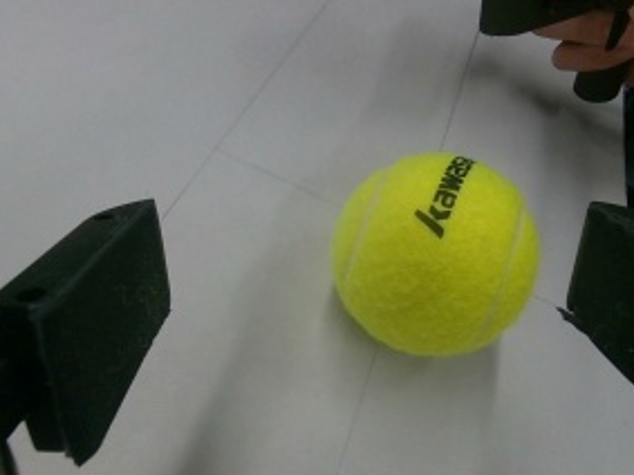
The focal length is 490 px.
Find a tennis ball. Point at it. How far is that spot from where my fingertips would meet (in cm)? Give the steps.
Where the fingertips would meet: at (359, 247), depth ~ 10.8 cm
Tennis ball: at (435, 240), depth ~ 13.1 cm
Forward = object depth - fingertip depth = 13.1 - 10.8 = 2.3 cm
Right of the fingertips ~ 2.2 cm
Down from the fingertips ~ -0.3 cm
Distance = sqrt(forward**2 + right**2 + down**2) = sqrt(2.3**2 + 2.2**2 + (-0.3)**2) = 3.2 cm
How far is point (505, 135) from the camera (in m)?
0.27
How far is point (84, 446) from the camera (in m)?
0.07
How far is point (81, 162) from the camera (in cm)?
18.4
